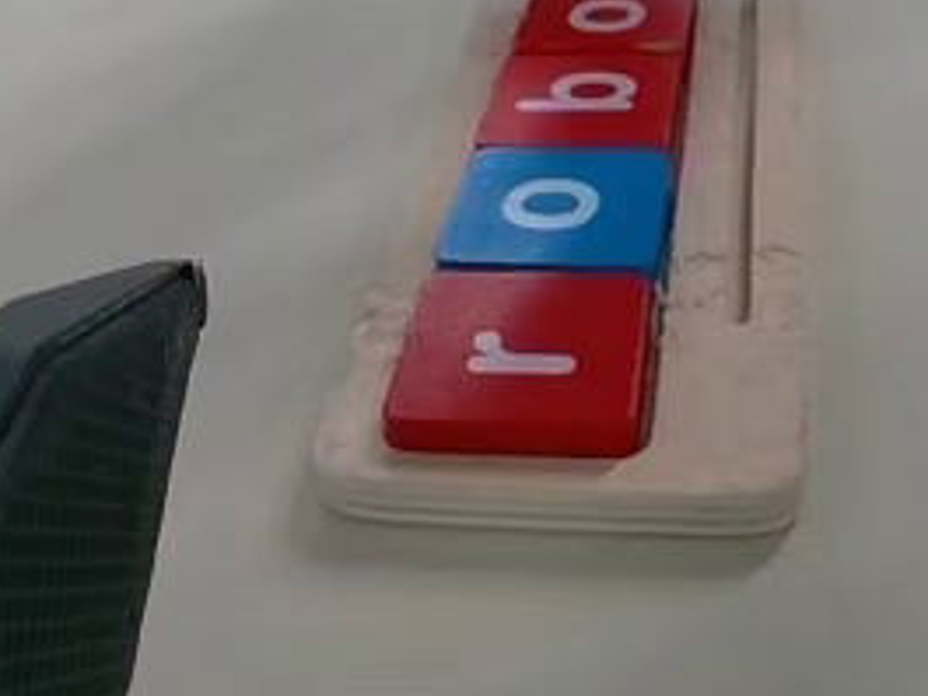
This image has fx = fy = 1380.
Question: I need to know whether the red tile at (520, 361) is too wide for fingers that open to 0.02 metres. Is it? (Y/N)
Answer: Y

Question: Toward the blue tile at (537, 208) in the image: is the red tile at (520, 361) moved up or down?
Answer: up

